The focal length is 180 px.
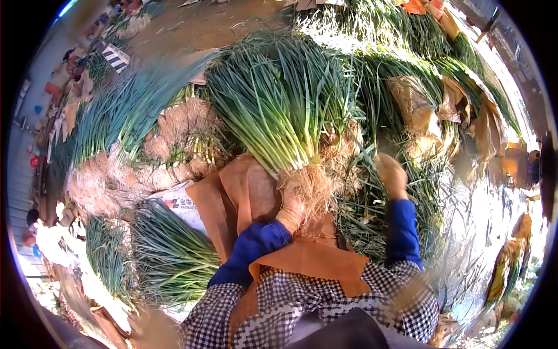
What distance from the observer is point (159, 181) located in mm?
676

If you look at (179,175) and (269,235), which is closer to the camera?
(269,235)

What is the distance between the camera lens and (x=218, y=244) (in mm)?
516

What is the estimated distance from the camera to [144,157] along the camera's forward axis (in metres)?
0.653

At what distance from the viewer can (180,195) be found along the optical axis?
0.798m

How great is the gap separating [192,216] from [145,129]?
1.550ft

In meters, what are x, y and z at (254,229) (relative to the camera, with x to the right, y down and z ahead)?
(-0.068, 0.137, 0.446)

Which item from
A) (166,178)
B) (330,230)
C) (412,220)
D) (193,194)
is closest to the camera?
(412,220)

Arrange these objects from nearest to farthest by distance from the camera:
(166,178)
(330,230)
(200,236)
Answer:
(330,230), (166,178), (200,236)

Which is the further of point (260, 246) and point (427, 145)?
point (427, 145)

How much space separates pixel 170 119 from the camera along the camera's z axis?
1.964ft

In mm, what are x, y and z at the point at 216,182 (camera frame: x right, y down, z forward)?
(-216, 17, 567)

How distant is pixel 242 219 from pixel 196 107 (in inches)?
19.02

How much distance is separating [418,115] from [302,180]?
747 mm

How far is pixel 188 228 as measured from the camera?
2.526ft

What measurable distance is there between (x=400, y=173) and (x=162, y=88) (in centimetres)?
97.6

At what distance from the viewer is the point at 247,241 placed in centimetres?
42.5

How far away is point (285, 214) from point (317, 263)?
0.584ft

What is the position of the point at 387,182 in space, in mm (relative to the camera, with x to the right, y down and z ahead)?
(299, 16, 442)

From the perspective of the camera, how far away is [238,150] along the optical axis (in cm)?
67.8

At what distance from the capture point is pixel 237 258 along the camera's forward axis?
0.403 meters

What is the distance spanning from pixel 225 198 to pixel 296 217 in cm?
23.7

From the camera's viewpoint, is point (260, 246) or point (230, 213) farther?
point (230, 213)
